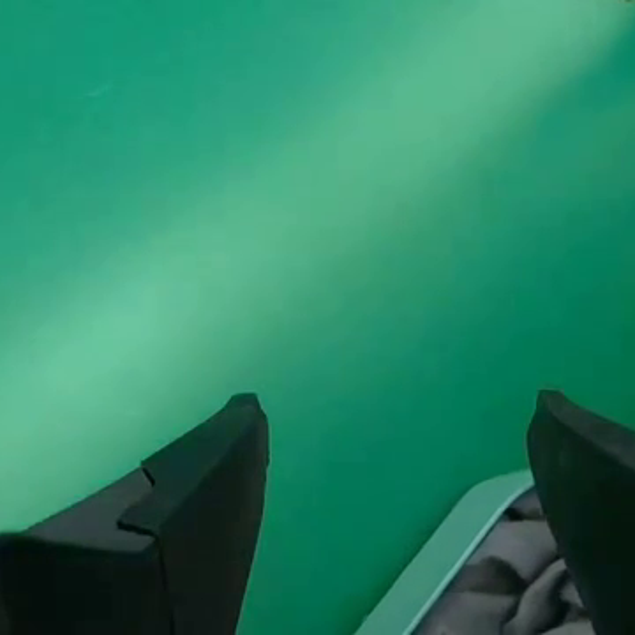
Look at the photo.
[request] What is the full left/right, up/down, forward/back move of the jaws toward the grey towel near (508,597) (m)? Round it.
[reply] right by 0.07 m; down by 0.16 m; forward by 0.12 m
